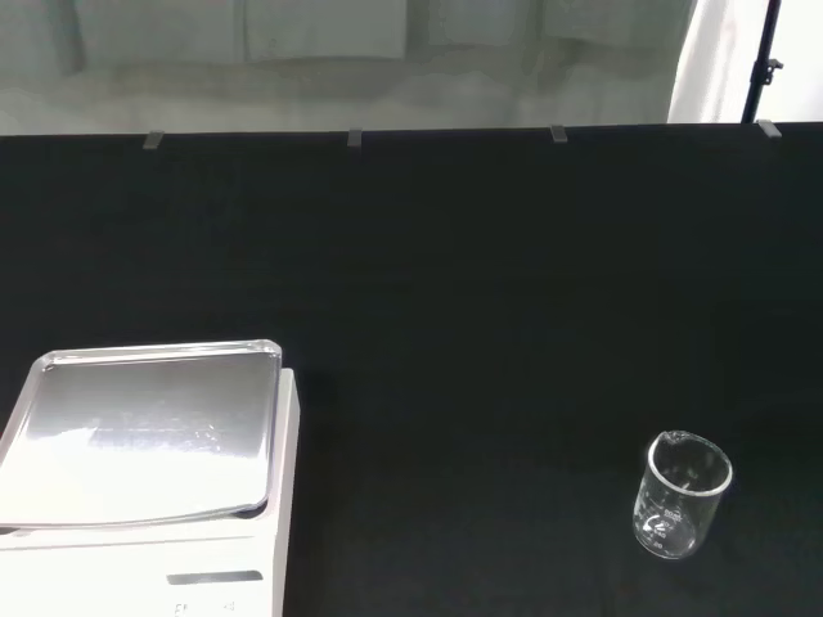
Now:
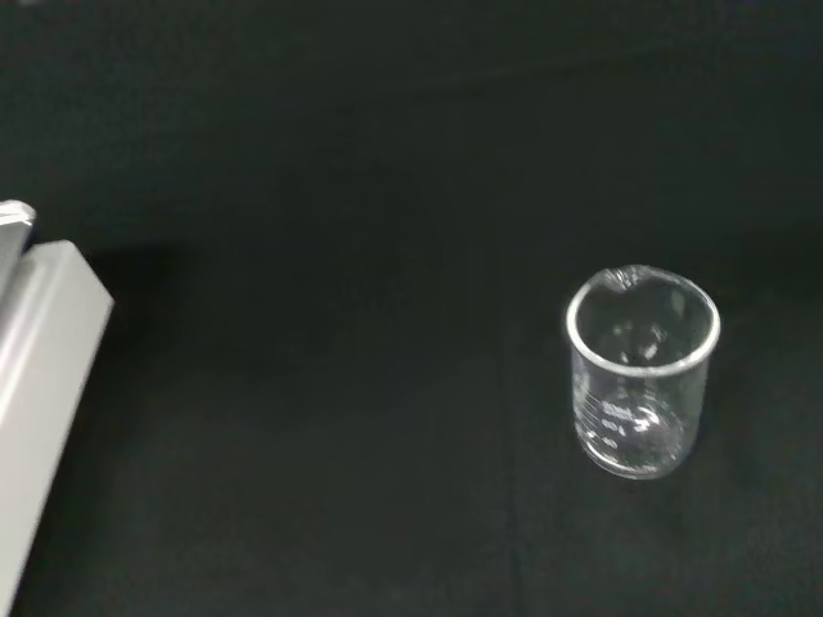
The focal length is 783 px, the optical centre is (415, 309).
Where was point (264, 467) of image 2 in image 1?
[431, 535]
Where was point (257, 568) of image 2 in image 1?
[440, 599]
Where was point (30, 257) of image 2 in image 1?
[279, 380]
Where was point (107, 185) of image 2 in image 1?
[269, 321]
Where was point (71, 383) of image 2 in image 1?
[293, 467]
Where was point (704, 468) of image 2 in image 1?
[711, 556]
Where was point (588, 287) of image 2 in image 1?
[658, 438]
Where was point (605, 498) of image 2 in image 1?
[654, 570]
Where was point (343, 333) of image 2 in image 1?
[469, 450]
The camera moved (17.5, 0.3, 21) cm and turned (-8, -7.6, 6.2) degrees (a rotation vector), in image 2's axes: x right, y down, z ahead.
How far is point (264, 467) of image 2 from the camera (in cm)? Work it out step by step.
Match in image 1: (431, 535)
Lens distortion: small
Corrected for the turn = (431, 535) rotated by (8, 7.6, -6.2) degrees = (552, 414)
Disparity in x = 552 - 264 = 288 px
Pixels from centre = 552 - 415 = 137 px
Depth = (focal length * move right - pixels from centre * move ahead) / disparity = (783 * 17.5 - 137 * 21) / 288 = (13702.5 - 2877) / 288 = 10825.5 / 288 = 37.6 cm
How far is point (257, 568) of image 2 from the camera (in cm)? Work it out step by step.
Match in image 1: (440, 599)
Lens distortion: small
Corrected for the turn = (440, 599) rotated by (8, 7.6, -6.2) degrees = (567, 474)
Disparity in x = 567 - 257 = 310 px
Pixels from centre = 567 - 415 = 152 px
Depth = (focal length * move right - pixels from centre * move ahead) / disparity = (783 * 17.5 - 152 * 21) / 310 = (13702.5 - 3192) / 310 = 10510.5 / 310 = 33.9 cm
